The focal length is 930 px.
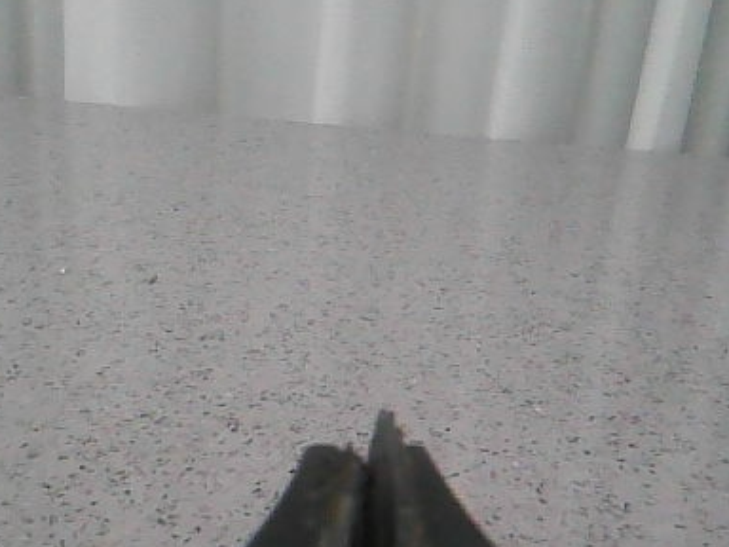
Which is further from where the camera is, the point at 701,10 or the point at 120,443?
the point at 701,10

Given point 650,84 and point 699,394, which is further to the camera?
point 650,84

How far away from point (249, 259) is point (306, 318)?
67mm

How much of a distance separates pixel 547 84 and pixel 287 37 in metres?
0.20

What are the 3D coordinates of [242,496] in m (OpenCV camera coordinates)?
(-0.034, 0.062, 0.259)

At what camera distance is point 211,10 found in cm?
68.6

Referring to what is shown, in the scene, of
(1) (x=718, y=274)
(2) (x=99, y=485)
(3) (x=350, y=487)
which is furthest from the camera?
(1) (x=718, y=274)

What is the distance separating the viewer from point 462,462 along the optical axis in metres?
0.28

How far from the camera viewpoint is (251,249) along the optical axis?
44.2 cm

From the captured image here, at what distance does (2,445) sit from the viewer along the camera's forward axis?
273mm

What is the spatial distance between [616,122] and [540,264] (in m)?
0.30

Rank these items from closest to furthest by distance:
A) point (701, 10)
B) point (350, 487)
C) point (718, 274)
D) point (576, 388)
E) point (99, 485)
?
point (350, 487) → point (99, 485) → point (576, 388) → point (718, 274) → point (701, 10)

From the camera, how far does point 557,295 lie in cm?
42.0

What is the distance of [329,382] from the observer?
1.066 ft

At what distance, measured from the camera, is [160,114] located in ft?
2.23

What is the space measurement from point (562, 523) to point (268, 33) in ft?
1.67

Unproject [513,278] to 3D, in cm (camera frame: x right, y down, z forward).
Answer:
(7.0, 0.2, 43.6)

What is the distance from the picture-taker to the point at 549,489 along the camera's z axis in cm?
27.5

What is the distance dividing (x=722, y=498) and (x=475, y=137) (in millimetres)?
465

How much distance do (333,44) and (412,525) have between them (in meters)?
0.61

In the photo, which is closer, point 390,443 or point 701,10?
point 390,443

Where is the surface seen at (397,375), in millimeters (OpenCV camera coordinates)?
(12, 37, 334)

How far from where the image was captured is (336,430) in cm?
29.6
